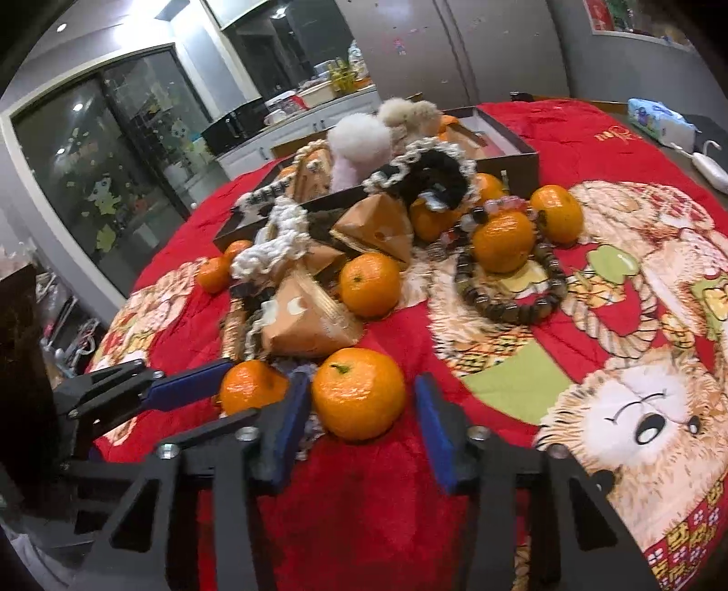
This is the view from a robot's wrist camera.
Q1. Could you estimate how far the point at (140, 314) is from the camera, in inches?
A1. 12.9 in

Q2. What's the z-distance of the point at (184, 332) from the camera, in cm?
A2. 24.0 cm

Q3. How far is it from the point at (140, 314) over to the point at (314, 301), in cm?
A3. 35.9 cm

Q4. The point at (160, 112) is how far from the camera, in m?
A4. 1.268 m

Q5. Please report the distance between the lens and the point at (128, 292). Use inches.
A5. 48.3 in

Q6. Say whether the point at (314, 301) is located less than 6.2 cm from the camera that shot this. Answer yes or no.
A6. no

